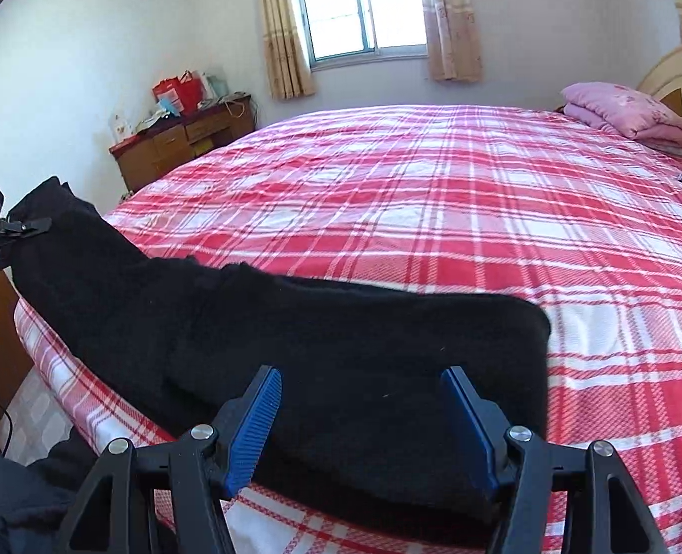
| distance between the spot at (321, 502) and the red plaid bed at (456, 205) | 329 millimetres |
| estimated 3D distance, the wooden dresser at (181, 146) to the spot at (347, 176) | 1897 millimetres |
